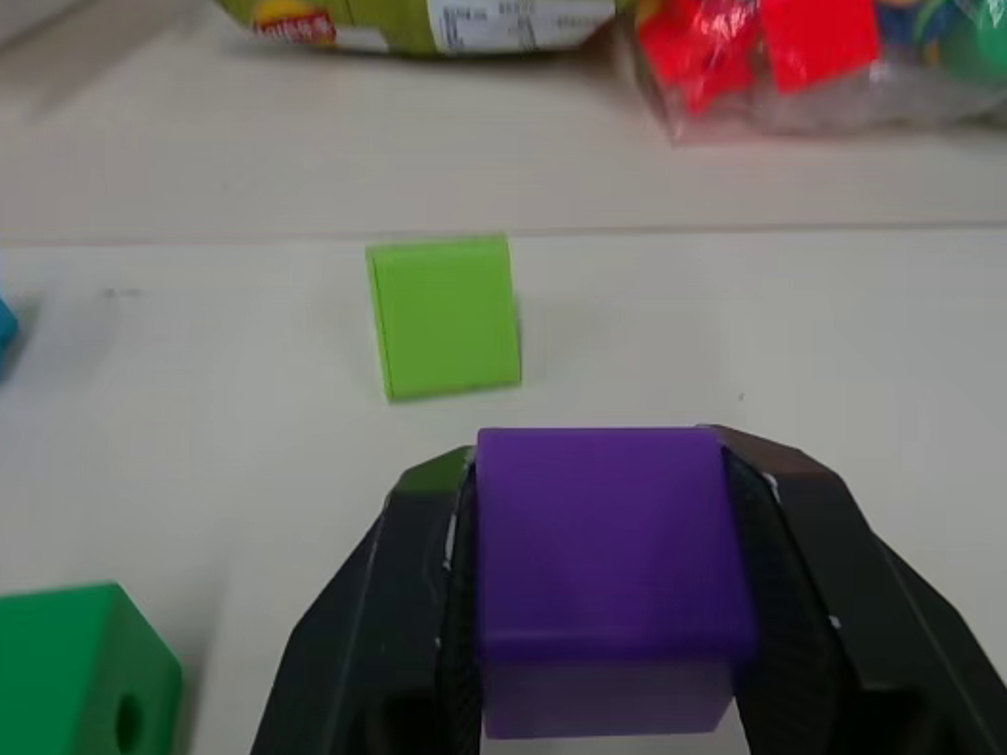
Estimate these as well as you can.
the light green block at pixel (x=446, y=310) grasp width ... 29 mm
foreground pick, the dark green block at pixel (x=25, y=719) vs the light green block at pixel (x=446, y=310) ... the dark green block
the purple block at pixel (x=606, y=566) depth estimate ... 76 mm
